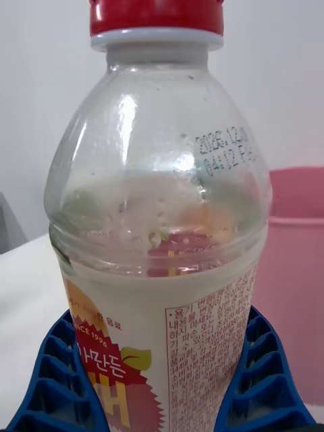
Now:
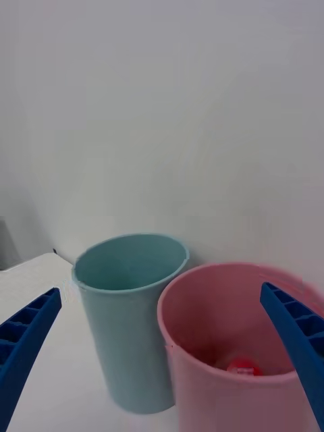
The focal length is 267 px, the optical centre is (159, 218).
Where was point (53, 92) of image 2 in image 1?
[63, 51]
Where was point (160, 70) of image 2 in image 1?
out of view
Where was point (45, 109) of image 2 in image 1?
[54, 72]
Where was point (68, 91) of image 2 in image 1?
[80, 45]
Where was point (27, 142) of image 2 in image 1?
[34, 115]
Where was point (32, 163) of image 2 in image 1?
[41, 137]
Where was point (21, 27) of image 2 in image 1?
out of view
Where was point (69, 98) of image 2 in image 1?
[82, 52]
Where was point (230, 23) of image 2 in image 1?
out of view
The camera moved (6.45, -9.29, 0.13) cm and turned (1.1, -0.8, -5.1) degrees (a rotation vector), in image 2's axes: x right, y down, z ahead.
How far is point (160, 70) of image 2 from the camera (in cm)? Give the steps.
In image 1: out of view, so can't triangulate
Depth by eye ≈ 35.5 cm
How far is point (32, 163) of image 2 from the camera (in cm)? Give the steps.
In image 1: (41, 137)
Lens distortion: small
Without the rotation = (41, 137) rotated by (-1.1, 0.8, 5.1) degrees = (53, 133)
Parallax in y = 133 − 163 = -30 px
Pixels from centre = 133 − 218 = -85 px
Depth = (focal length × move down − pixels from centre × move ahead) / parallax = (267 × (-9.29) − (-85) × 0.13) / (-30) = (-2480.43 − (-11.05)) / (-30) = -2469.38 / (-30) = 82.3 cm
